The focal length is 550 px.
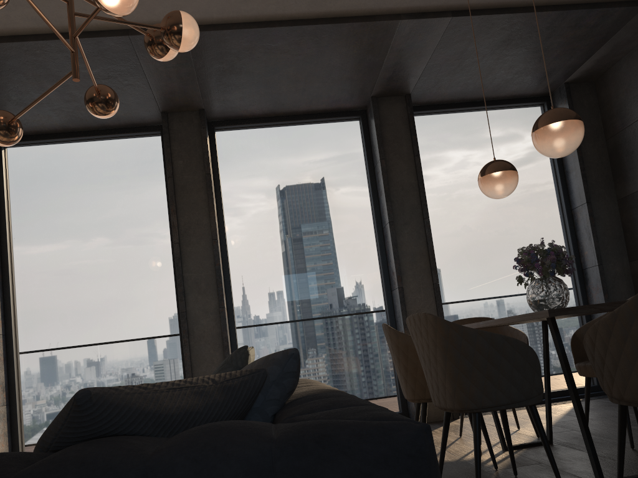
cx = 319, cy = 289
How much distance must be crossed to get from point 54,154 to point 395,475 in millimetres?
5123

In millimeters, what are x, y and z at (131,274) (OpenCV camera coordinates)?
(-1702, -138, 4986)

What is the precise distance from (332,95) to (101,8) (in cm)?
302

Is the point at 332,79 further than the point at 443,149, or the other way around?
the point at 443,149

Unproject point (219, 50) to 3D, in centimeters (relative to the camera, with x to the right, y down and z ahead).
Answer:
(-73, -176, 405)

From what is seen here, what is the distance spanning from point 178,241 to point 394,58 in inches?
93.1

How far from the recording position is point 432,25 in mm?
4075

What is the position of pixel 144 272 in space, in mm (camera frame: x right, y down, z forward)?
(-1582, -155, 4999)

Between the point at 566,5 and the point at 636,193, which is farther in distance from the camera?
the point at 636,193

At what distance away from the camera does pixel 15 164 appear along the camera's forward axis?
16.4 feet

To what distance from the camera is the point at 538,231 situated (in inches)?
213

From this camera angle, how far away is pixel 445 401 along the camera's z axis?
241 centimetres

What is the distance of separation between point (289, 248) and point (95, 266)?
176cm

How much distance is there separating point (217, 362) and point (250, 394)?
343cm

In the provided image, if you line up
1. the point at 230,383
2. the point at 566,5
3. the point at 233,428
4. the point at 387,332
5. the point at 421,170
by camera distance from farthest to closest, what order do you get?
1. the point at 421,170
2. the point at 566,5
3. the point at 387,332
4. the point at 230,383
5. the point at 233,428

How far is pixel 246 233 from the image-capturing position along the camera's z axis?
16.8ft

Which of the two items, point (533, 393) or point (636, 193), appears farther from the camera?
point (636, 193)

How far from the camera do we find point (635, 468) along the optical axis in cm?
255

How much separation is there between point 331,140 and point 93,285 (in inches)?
102

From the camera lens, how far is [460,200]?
5376mm

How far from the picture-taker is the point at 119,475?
873mm

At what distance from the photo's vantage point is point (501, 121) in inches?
218

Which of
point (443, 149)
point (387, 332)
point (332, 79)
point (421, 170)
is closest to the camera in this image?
point (387, 332)
